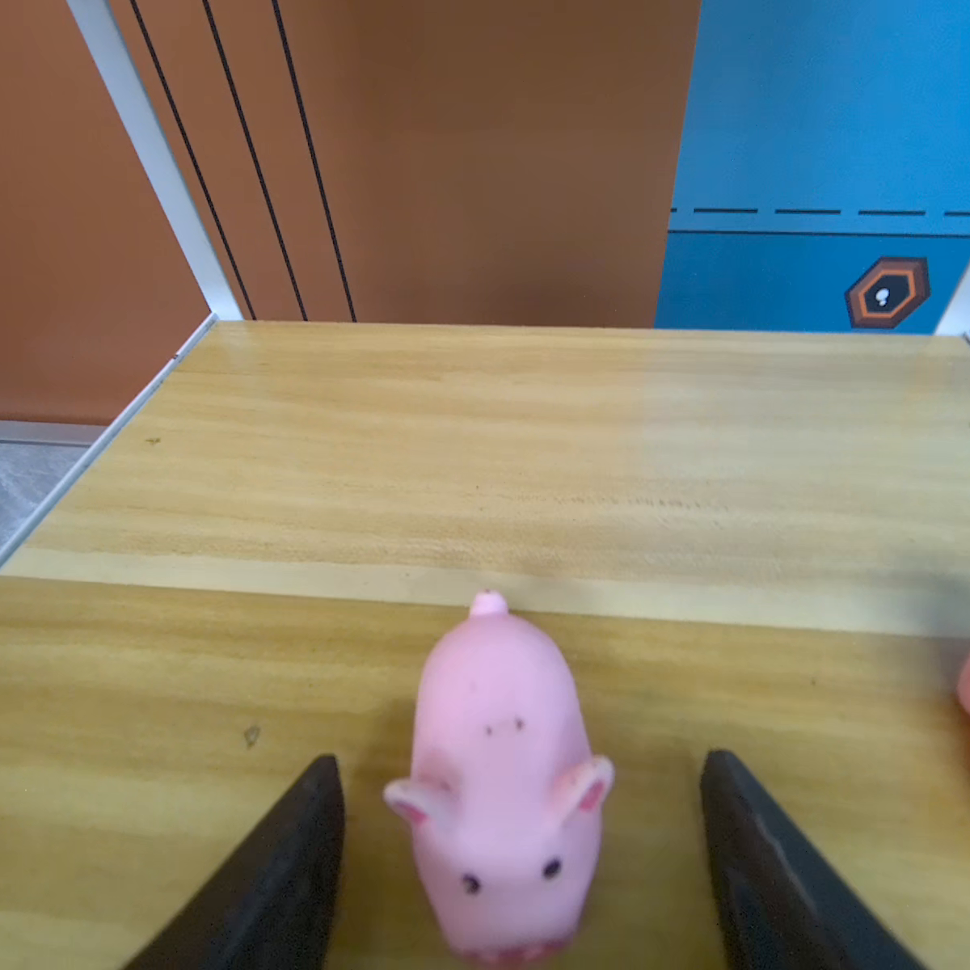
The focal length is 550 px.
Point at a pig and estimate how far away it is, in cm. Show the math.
Pixel: (503, 781)
Endpoints: (407, 820), (588, 741)
Size in pixels = √((588 − 407)² + (820 − 741)²) = 197 px
True size ≈ 2.9 cm
Depth = focal length × true size ÷ size in pixels = 550 × 2.9 ÷ 197 = 8.1 cm
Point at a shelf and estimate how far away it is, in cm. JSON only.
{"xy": [521, 470], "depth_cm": 15.9}
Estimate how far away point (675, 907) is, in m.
0.090
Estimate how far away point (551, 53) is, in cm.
26.5
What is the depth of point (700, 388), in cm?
18.2
